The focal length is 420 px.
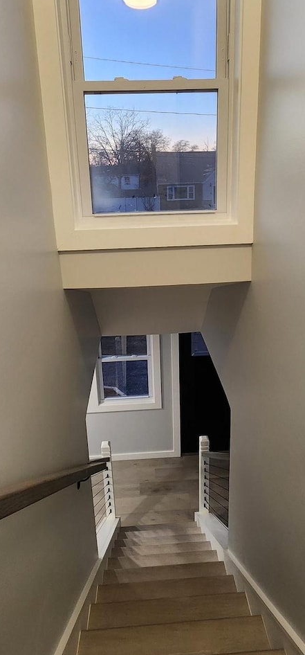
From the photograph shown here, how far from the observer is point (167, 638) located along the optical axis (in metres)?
1.94

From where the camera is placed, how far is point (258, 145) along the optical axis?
5.60 ft

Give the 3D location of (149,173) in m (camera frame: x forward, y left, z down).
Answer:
(2.08, 0.01, -0.78)

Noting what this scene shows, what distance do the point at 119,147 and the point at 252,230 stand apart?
777 millimetres

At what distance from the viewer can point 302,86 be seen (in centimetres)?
118

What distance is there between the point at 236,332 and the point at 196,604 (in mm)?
1377

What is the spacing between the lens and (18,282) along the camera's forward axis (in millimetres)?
1333

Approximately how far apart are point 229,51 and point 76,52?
69 cm

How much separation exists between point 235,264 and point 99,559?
7.01 ft

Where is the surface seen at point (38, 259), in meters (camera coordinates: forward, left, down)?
(1.58, 0.43, -0.26)

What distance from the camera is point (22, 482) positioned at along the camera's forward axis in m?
1.25

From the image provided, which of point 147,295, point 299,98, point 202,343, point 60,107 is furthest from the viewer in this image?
point 202,343

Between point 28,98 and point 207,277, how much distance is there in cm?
109

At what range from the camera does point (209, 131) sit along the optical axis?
1.99 m

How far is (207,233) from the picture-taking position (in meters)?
1.97

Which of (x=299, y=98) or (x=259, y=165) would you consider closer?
(x=299, y=98)

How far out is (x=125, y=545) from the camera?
396 centimetres

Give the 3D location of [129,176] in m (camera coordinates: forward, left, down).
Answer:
(2.07, 0.11, -0.77)

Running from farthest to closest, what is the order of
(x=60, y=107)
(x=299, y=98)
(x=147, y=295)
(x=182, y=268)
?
(x=147, y=295) > (x=182, y=268) > (x=60, y=107) > (x=299, y=98)

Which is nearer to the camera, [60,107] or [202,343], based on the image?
[60,107]

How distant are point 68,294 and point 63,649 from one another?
55.5 inches

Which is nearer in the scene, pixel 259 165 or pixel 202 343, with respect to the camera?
pixel 259 165

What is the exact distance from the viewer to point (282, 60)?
133 centimetres
